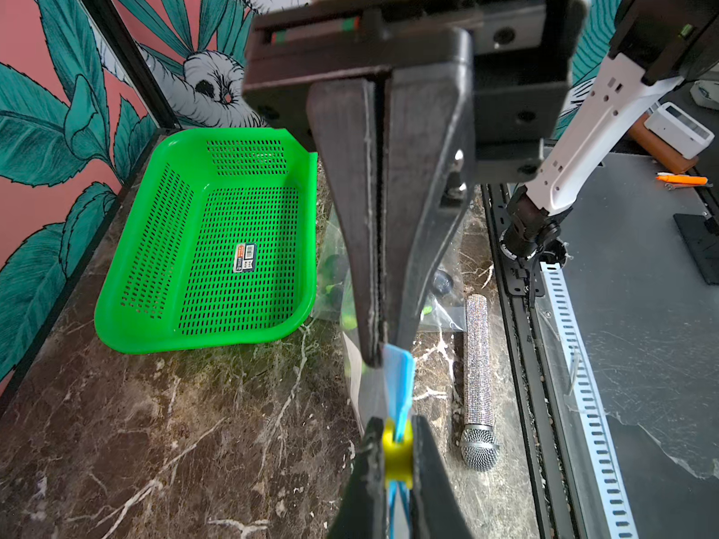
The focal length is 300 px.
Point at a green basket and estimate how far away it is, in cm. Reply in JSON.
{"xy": [227, 189], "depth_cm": 60.2}
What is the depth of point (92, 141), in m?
0.556
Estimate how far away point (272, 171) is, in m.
0.612
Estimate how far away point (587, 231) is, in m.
0.639
